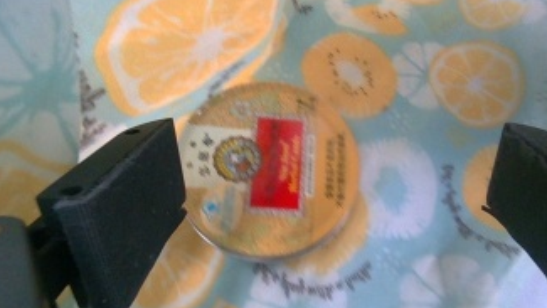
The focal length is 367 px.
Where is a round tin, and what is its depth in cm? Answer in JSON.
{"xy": [267, 179], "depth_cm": 13.5}
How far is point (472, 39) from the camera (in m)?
0.195
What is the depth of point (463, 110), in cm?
18.3
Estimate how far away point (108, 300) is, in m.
0.071
